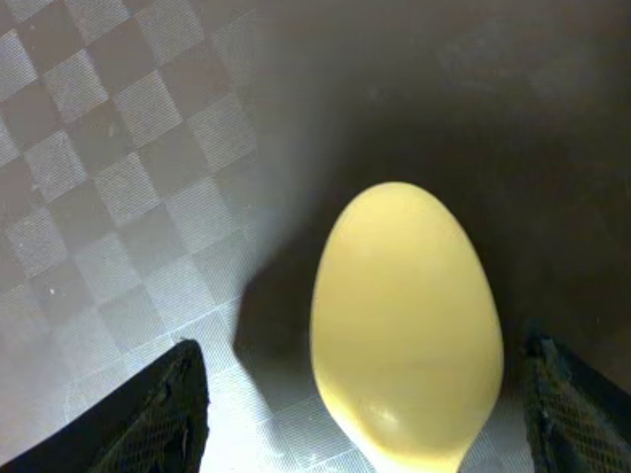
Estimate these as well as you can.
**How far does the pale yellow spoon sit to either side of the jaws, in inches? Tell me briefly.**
Roughly 0.4 inches right for the pale yellow spoon.

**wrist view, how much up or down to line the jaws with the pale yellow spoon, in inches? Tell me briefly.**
About 0.4 inches up.

